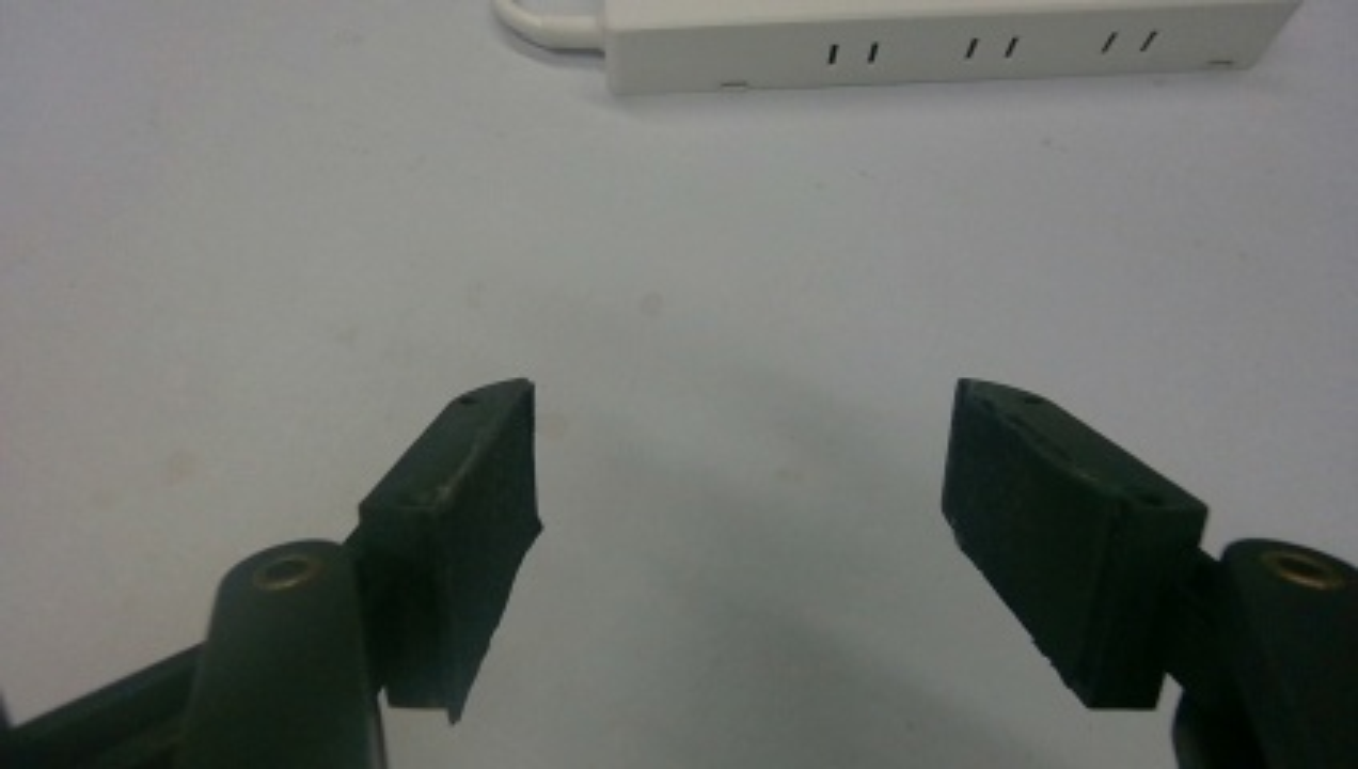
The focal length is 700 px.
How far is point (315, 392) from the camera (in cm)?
17.5
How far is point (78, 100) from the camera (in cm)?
22.8
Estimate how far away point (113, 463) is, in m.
0.166
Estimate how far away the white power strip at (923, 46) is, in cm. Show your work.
Actual span ≈ 23.2 cm
Edges: (546, 46), (1266, 46)
Span in pixels = 1266 - 546 = 720 px
Depth = focal length · actual span / span in pixels = 700 · 23.2 / 720 = 22.6 cm
